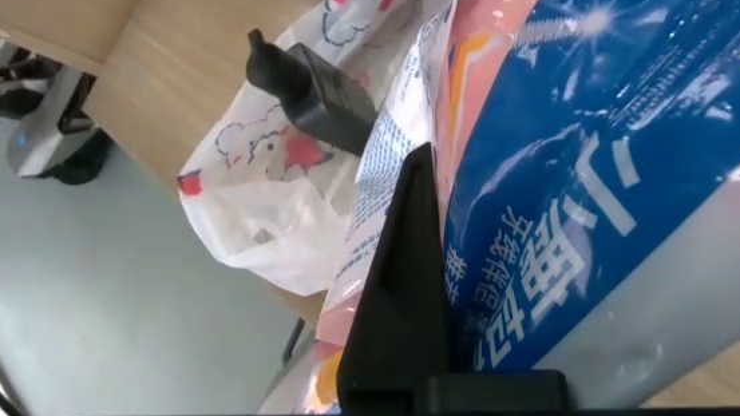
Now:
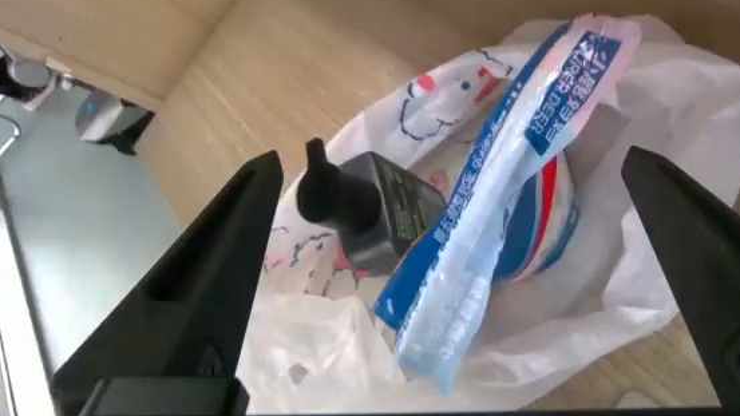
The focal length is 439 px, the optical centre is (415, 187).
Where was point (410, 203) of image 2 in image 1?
[335, 82]
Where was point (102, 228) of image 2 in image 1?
[42, 232]
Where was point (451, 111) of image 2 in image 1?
[362, 19]
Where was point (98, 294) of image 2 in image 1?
[50, 299]
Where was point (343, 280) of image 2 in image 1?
[294, 172]
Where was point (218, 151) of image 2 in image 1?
[167, 95]
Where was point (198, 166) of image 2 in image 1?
[150, 111]
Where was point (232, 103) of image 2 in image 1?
[172, 52]
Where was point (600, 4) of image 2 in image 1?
out of view
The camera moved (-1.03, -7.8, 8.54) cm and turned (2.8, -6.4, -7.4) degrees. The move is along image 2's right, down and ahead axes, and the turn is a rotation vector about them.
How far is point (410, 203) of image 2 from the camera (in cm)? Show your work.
In image 1: (335, 82)
Lens distortion: small
Corrected for the turn = (335, 82) rotated by (-2.8, 6.4, 7.4) degrees = (398, 99)
Disparity in y = 99 - 203 = -104 px
Pixels from centre = 99 - 187 = -88 px
Depth = (focal length × move down - pixels from centre × move ahead) / disparity = (439 × (-7.8) - (-88) × 8.54) / (-104) = (-3424.2 - (-751.52)) / (-104) = -2672.68 / (-104) = 25.7 cm
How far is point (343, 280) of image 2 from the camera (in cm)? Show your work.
In image 1: (294, 172)
Lens distortion: small
Corrected for the turn = (294, 172) rotated by (-2.8, 6.4, 7.4) degrees = (347, 182)
Disparity in y = 182 - 280 = -98 px
Pixels from centre = 182 - 187 = -5 px
Depth = (focal length × move down - pixels from centre × move ahead) / disparity = (439 × (-7.8) - (-5) × 8.54) / (-98) = (-3424.2 - (-42.7)) / (-98) = -3381.5 / (-98) = 34.5 cm
